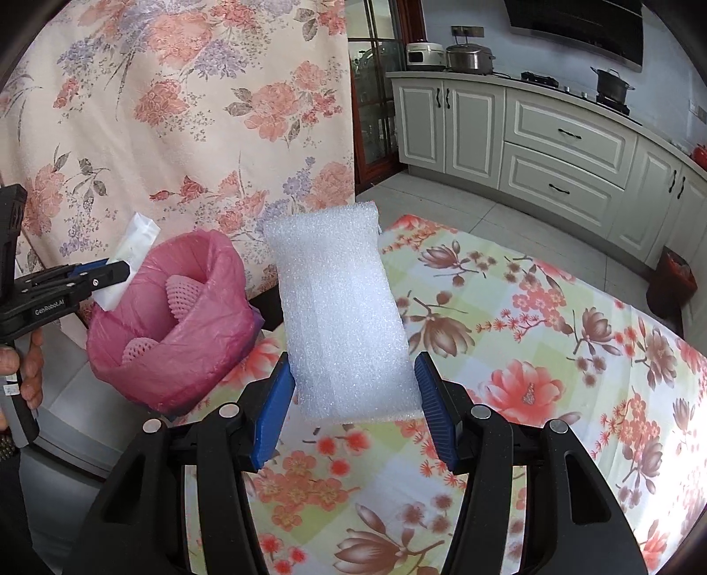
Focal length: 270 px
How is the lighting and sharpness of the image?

Bright, even and mostly sharp, with dark corners.

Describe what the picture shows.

A gripper with blue-lined jaws is at a piece of white foam over a flowery tablecloth, while another gripper at the left holds a white item over a pink-lined bin, with a kitchen behind.

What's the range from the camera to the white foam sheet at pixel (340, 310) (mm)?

116 millimetres.

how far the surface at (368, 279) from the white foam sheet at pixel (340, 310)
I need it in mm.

20 millimetres.

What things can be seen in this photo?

There is a white foam piece, a floral tablecloth, a floral curtain, a bin with a pink liner, black grippers, a hand, kitchen cabinets and pots.

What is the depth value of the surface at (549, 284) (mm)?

272 millimetres.

